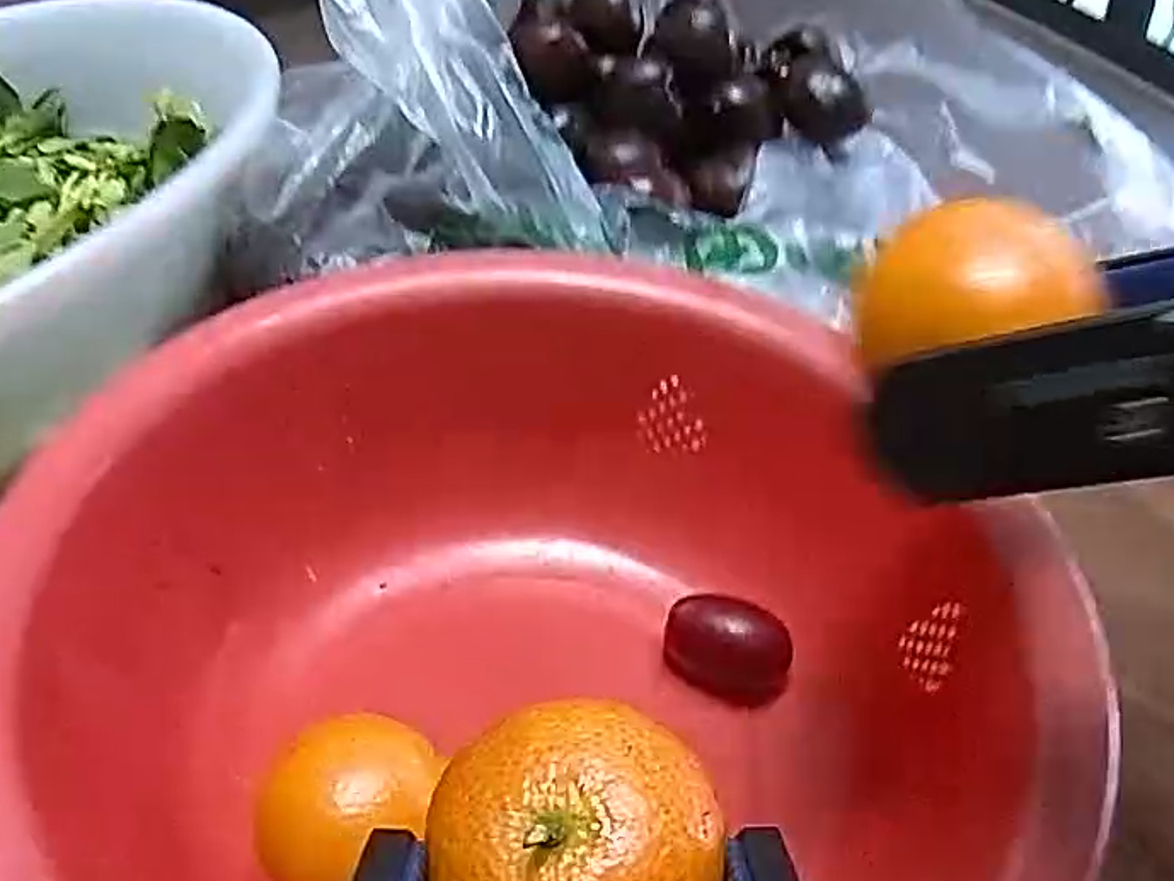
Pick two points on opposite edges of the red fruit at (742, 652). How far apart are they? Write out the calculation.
True size ~ 2.7 cm
Opposite edges: (667, 627), (790, 668)
Size in pixels = sqrt((790 - 667)**2 + (668 - 627)**2) = 130 px
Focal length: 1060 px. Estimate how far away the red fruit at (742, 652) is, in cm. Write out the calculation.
Distance from the camera = focal length * true size / size in pixels = 1060 * 2.7 / 130 = 22.0 cm
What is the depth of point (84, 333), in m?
0.198
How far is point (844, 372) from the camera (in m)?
0.210
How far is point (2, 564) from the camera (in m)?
0.162
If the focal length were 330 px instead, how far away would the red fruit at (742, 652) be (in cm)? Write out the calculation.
Distance from the camera = focal length * true size / size in pixels = 330 * 2.7 / 130 = 6.9 cm
